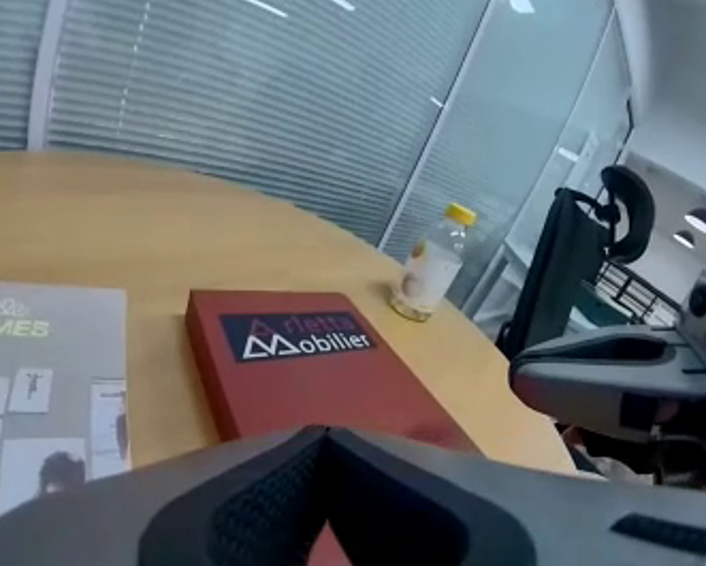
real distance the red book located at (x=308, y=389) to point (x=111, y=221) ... 34cm.
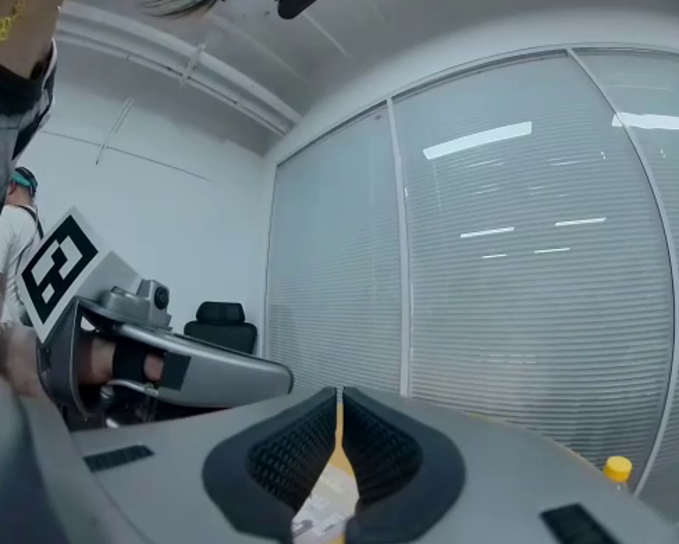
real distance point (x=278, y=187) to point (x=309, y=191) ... 41cm.
